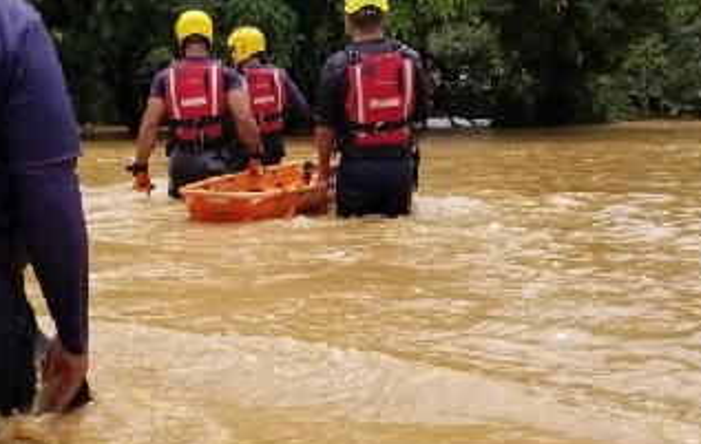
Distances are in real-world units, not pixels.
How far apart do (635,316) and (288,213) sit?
13.4ft

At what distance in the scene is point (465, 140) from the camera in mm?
22688

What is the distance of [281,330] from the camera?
498 centimetres

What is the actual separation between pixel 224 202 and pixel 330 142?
93cm

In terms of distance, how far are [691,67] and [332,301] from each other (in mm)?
30088

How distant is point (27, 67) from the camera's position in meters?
2.75

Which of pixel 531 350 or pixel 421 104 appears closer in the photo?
pixel 531 350

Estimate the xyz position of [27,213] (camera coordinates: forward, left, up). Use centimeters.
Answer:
(283, 80, 2)

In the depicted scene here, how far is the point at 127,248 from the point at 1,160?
16.5 ft

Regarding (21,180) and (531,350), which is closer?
(21,180)

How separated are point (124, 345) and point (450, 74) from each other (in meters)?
25.6

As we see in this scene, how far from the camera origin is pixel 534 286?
611 cm

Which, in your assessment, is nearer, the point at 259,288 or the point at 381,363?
the point at 381,363

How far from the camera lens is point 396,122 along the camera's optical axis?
8393mm

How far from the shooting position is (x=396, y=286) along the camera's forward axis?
20.1 ft

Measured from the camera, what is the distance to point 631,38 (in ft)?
85.9

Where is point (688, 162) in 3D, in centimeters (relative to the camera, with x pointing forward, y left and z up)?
(1564, -442, 78)

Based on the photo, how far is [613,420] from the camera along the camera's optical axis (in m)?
3.52

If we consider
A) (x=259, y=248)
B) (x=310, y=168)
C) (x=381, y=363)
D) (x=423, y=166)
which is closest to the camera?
(x=381, y=363)

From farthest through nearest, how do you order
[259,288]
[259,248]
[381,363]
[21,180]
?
[259,248] > [259,288] > [381,363] > [21,180]

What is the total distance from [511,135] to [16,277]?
2161 cm

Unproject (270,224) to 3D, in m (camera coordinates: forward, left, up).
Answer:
(8.66, 0.60, -0.02)

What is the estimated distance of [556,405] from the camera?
3.69 m
